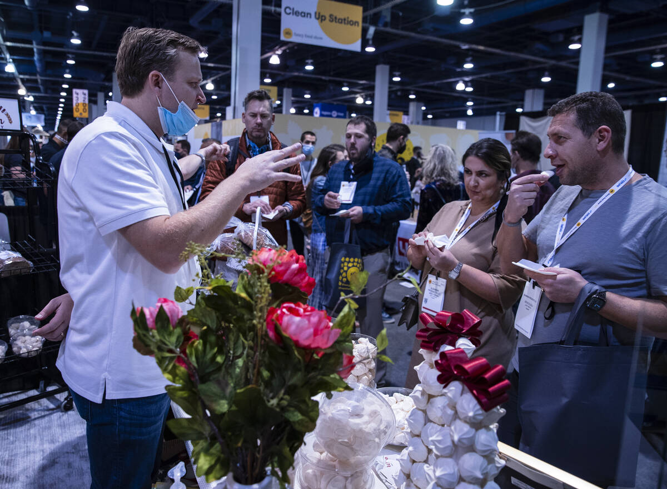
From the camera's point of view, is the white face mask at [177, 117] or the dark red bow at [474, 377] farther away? The white face mask.
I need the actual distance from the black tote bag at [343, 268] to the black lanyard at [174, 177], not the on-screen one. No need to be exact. 5 ft.
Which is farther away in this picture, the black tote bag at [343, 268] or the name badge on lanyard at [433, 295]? The black tote bag.
